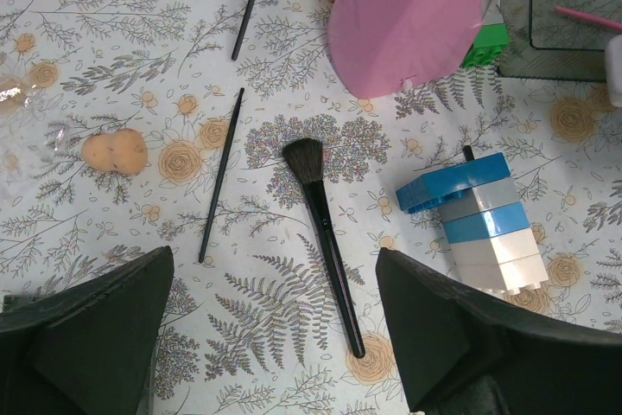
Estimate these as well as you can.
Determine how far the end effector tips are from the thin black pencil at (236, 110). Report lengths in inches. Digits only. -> 9.0
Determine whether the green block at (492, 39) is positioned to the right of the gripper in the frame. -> Yes
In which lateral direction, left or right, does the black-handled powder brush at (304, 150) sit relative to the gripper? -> right
